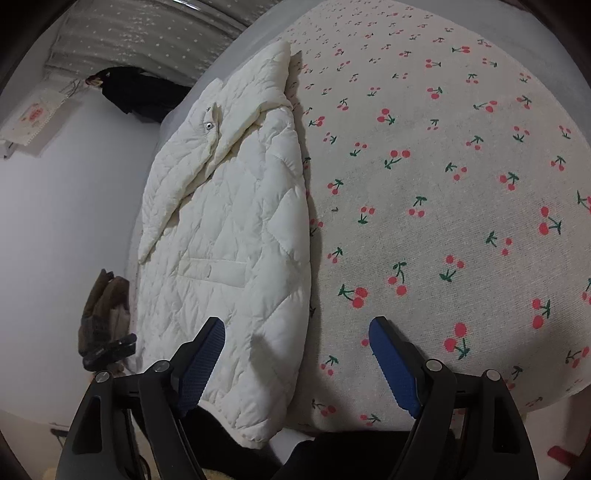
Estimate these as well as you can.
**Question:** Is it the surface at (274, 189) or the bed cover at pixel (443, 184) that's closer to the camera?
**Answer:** The bed cover at pixel (443, 184)

